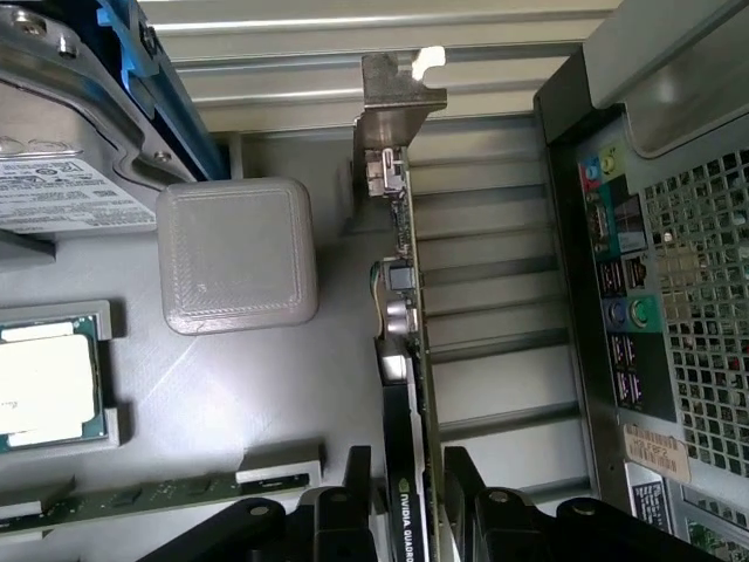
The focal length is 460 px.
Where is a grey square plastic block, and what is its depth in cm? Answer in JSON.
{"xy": [238, 255], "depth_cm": 8.5}
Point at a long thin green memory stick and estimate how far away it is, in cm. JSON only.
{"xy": [152, 497], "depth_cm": 19.4}
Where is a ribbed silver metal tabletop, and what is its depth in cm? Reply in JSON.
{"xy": [503, 294], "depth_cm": 23.8}
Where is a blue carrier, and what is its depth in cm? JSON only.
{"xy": [178, 108], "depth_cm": 12.6}
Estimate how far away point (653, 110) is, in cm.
18.2
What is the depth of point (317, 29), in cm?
24.0
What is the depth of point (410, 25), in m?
0.245
